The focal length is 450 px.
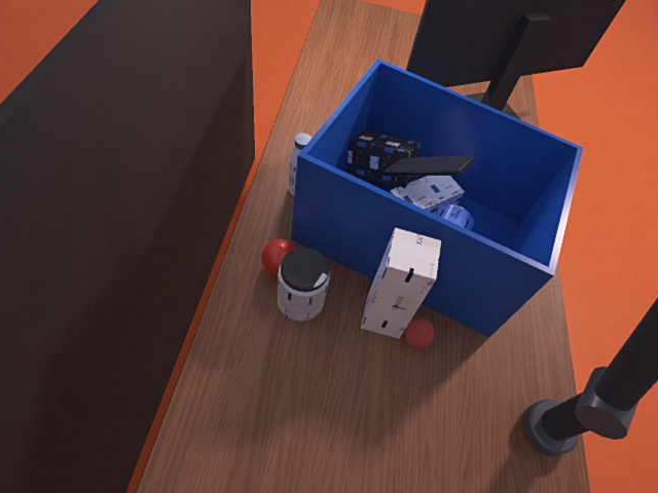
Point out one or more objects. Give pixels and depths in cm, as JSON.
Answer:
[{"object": "ball", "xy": [419, 332], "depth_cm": 72.1}, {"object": "box", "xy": [379, 156], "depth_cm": 84.5}, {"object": "phone", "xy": [430, 165], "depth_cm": 74.1}]

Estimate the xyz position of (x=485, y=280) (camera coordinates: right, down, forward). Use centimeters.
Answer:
(23.9, 5.3, 67.3)

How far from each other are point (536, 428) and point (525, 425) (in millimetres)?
20

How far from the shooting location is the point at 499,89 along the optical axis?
0.997 m

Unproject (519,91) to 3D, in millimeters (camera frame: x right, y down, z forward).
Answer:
(522, -423, 1203)

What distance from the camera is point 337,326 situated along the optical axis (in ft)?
2.501

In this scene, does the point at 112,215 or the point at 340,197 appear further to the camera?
the point at 112,215

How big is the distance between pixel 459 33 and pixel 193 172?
0.769m

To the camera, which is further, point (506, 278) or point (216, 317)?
point (216, 317)

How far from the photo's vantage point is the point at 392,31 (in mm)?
1288

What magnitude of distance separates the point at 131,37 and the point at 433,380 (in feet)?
2.536

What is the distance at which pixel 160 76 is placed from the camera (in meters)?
0.942

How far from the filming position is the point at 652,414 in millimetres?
1554

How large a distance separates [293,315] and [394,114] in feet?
1.459

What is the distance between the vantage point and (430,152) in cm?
91.5

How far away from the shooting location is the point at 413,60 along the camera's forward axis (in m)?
0.870

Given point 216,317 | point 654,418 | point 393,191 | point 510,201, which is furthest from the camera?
point 654,418

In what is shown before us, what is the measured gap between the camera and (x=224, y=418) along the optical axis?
2.177 feet
